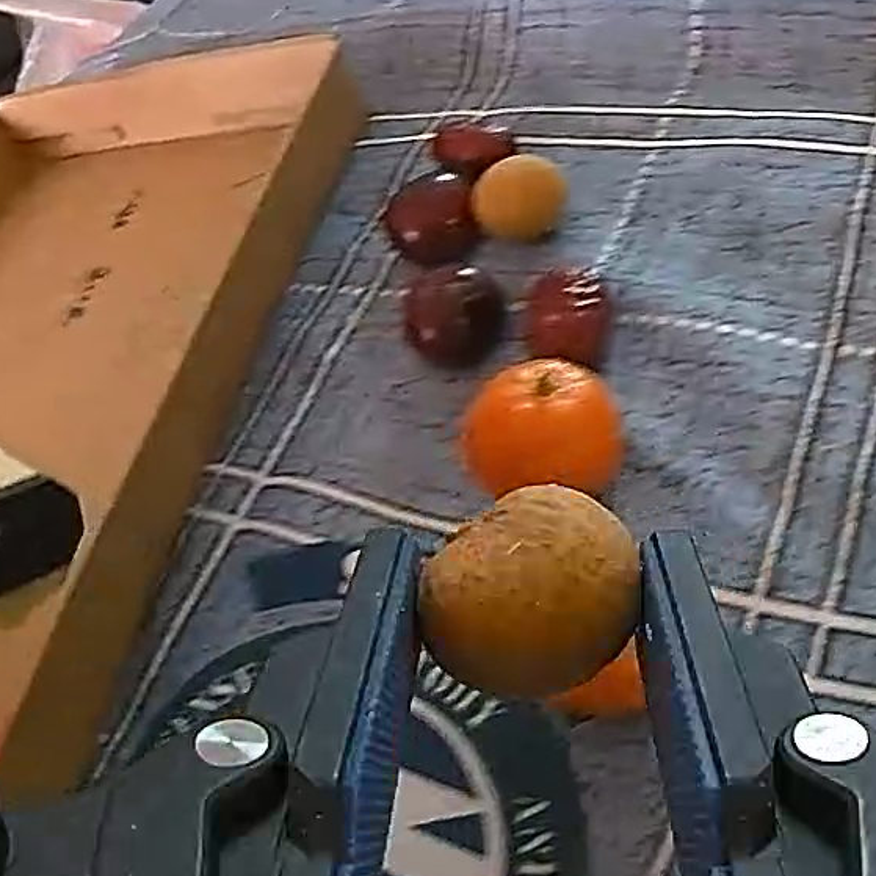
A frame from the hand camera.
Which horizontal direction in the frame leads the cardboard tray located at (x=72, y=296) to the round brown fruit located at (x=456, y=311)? Right
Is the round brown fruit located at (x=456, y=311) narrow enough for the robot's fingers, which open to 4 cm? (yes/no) Yes
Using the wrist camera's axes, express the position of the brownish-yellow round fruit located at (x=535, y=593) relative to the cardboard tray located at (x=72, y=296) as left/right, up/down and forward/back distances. Right 17.1 cm, down 3.7 cm and back 23.4 cm
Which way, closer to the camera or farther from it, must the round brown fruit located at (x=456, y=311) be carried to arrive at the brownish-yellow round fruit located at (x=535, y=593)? Closer
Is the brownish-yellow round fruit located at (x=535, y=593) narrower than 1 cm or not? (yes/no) No
